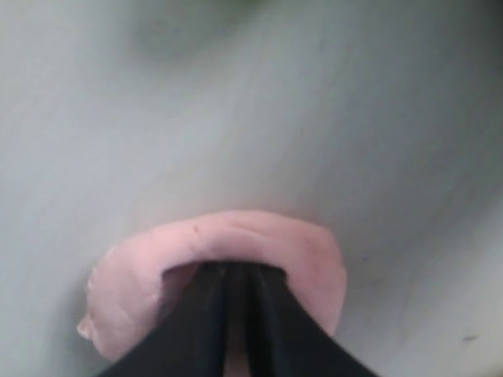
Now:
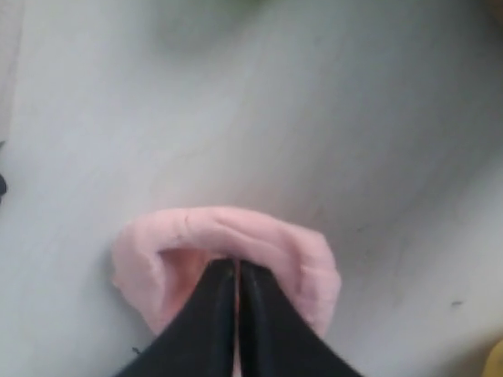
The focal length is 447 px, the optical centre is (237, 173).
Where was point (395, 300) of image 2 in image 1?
[400, 336]
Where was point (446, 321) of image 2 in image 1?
[458, 358]
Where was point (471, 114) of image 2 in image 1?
[494, 123]
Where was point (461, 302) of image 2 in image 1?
[472, 338]
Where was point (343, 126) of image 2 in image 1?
[345, 136]
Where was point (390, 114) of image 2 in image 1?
[401, 122]
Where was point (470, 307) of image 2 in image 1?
[485, 342]
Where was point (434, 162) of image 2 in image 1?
[450, 179]
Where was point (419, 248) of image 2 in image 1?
[430, 277]
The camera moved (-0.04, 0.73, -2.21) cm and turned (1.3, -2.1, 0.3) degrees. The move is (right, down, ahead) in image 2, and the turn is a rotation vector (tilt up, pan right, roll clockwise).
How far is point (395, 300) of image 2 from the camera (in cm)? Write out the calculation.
In image 1: (400, 336)
Lens distortion: small
Without the rotation = (400, 336) rotated by (-1.3, 2.1, -0.3) degrees = (421, 349)
Disparity in y = 349 - 300 = 49 px
Pixels from centre = 349 - 173 = 176 px
Depth = (focal length × move down - pixels from centre × move ahead) / disparity = (447 × 0.73 - 176 × (-2.21)) / 49 = (326.31 - (-388.96)) / 49 = 715.27 / 49 = 14.6 cm
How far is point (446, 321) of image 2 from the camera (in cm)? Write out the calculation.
In image 1: (458, 358)
Lens distortion: small
Without the rotation = (458, 358) rotated by (-1.3, 2.1, -0.3) degrees = (482, 372)
Disparity in y = 372 - 321 = 51 px
Pixels from centre = 372 - 173 = 199 px
Depth = (focal length × move down - pixels from centre × move ahead) / disparity = (447 × 0.73 - 199 × (-2.21)) / 51 = (326.31 - (-439.79)) / 51 = 766.1 / 51 = 15.0 cm
